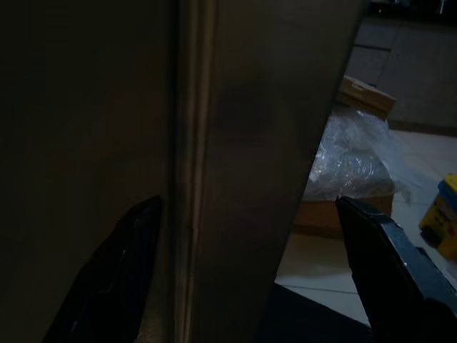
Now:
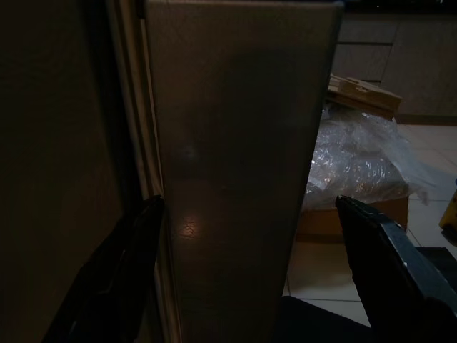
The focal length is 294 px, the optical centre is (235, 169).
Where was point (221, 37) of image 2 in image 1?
out of view
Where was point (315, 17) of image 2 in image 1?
out of view
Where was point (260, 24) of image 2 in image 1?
out of view
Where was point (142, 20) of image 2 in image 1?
out of view
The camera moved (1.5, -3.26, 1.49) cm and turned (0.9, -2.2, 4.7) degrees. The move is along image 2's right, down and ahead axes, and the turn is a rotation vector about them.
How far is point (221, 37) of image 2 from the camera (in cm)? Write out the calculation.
In image 1: out of view, so can't triangulate
Depth by eye ≈ 7.5 cm
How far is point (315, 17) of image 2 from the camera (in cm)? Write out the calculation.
In image 1: out of view, so can't triangulate
Depth by eye ≈ 7.2 cm
